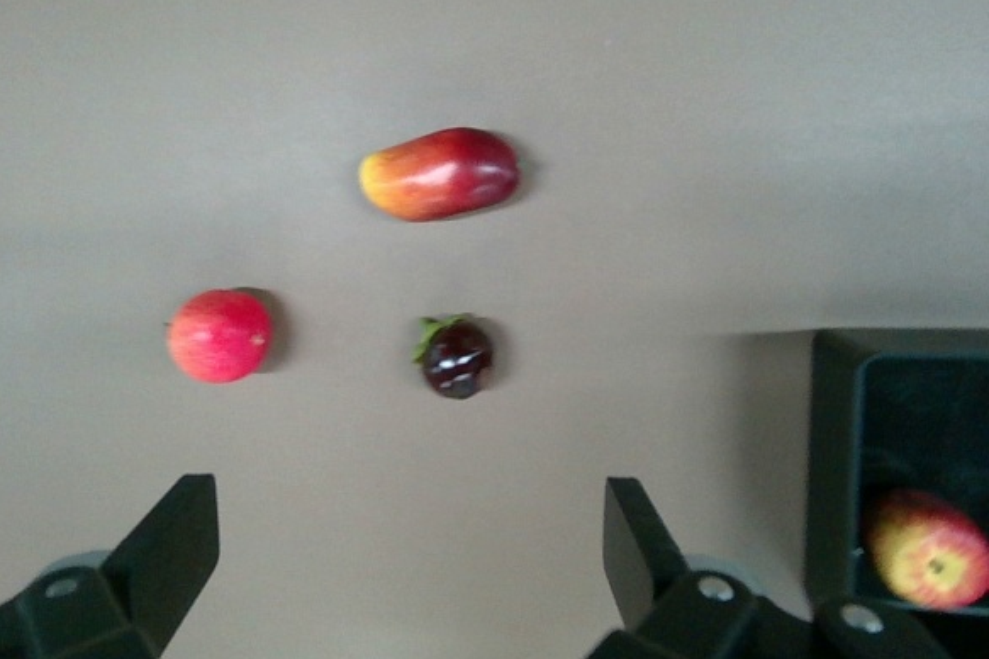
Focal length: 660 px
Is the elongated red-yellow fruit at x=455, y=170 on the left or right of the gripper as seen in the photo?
Right.
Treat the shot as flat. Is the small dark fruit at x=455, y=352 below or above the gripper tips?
Above.
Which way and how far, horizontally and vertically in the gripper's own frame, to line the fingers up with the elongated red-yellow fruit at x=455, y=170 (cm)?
Right by 1.2cm; up by 10.0cm.
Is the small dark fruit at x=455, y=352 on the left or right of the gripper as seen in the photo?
Right.
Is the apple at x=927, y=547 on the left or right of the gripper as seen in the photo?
Right.
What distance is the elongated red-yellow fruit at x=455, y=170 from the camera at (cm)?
47.2cm.
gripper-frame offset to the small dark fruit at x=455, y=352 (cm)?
Right by 1.3cm; down by 3.6cm; forward by 33.4cm.
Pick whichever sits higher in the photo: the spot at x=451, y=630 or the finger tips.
The finger tips.
